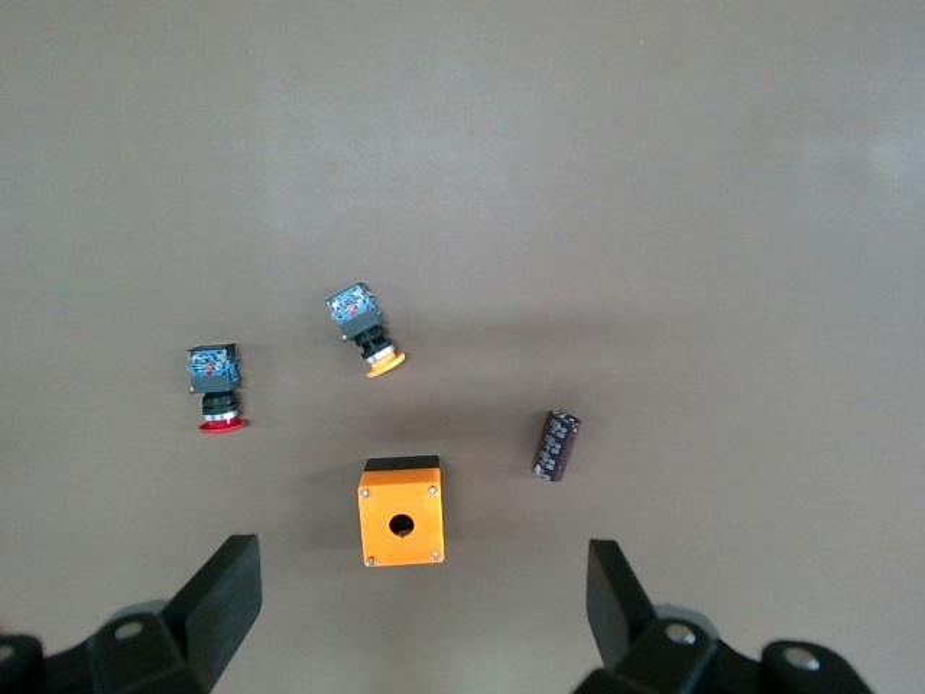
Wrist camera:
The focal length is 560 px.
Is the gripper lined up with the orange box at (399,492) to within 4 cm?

No

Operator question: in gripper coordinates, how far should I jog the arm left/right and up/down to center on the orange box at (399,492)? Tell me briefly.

Shift 4.4 cm to the left and 10.2 cm down.

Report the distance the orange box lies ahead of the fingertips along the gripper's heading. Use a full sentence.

The axial distance from the jaws to the orange box is 31.4 cm.

